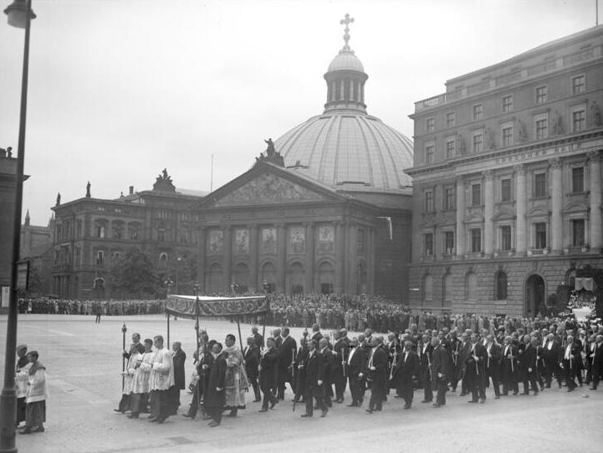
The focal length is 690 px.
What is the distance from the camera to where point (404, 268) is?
7549cm

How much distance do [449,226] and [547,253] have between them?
1110cm

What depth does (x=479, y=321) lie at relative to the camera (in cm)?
4018

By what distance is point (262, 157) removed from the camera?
7350 centimetres

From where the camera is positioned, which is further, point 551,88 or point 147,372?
point 551,88

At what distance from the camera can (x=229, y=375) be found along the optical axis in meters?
16.5

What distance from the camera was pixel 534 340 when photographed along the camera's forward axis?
21673 mm

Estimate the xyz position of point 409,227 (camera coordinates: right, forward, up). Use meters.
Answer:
(12.13, 77.35, -0.09)

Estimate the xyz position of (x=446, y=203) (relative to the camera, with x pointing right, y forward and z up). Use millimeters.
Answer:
(12853, 61091, 2080)

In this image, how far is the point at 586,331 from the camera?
2655 cm

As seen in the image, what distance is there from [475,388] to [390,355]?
8.35 feet

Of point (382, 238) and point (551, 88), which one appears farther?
point (382, 238)

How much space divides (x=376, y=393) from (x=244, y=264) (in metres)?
58.5

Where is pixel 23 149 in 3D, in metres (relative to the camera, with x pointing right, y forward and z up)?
(-4.88, 12.18, 1.35)

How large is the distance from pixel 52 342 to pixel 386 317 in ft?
69.8

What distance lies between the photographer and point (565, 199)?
164ft

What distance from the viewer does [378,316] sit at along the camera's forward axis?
152 feet

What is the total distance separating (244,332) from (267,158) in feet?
113

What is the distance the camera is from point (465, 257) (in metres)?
57.6

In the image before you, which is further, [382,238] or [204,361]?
[382,238]

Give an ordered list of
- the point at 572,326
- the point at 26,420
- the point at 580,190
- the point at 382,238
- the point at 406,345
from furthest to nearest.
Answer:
the point at 382,238, the point at 580,190, the point at 572,326, the point at 406,345, the point at 26,420

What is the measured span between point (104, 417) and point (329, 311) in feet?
112

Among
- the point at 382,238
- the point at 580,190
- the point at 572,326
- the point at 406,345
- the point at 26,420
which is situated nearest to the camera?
the point at 26,420
